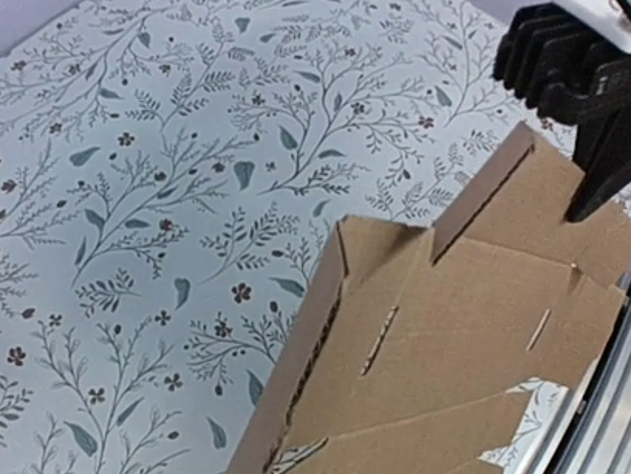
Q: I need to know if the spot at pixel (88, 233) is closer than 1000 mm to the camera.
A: yes
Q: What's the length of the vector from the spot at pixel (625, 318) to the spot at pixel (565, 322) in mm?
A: Estimated: 212 mm.
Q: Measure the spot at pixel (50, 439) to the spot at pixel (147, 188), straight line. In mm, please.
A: Close to 241 mm.
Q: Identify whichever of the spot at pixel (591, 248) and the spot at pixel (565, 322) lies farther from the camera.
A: The spot at pixel (565, 322) is farther.
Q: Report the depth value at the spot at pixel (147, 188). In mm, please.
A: Its depth is about 470 mm.
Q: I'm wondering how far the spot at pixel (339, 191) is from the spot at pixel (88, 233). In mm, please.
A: Best guess: 235 mm.
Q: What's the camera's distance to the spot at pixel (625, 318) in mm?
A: Maybe 480 mm.
